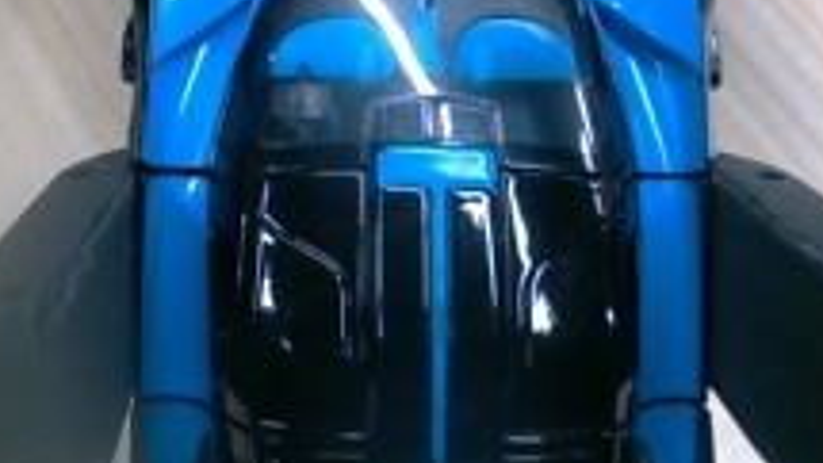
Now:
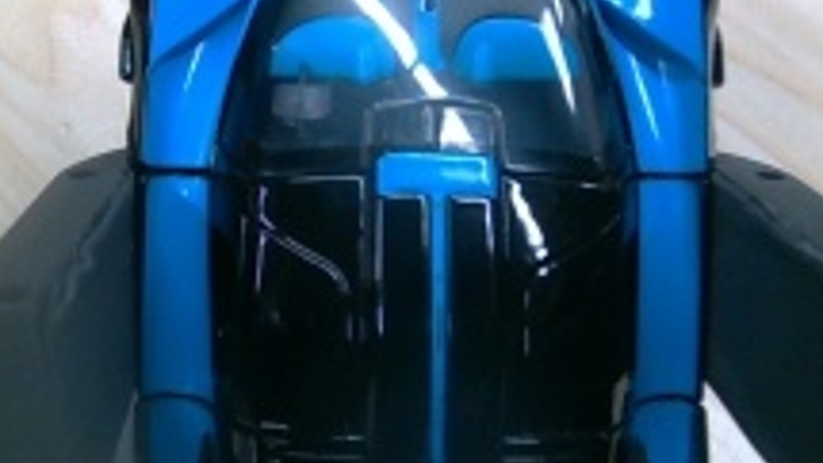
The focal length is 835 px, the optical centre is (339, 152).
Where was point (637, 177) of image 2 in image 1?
moved
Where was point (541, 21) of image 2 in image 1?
moved
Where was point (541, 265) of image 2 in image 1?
moved
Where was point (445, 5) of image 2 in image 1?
moved
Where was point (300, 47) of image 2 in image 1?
moved
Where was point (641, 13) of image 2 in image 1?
moved
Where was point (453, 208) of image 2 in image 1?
moved
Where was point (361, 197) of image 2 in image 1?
moved
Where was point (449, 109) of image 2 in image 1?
moved
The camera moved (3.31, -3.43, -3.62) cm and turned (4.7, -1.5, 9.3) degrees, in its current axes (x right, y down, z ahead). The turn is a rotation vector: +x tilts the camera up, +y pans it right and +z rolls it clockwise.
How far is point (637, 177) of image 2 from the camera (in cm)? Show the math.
Match in image 1: it moved, so can't triangulate
Depth: about 8.0 cm
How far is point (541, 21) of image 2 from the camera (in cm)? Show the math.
Match in image 1: it moved, so can't triangulate
Depth: about 7.9 cm
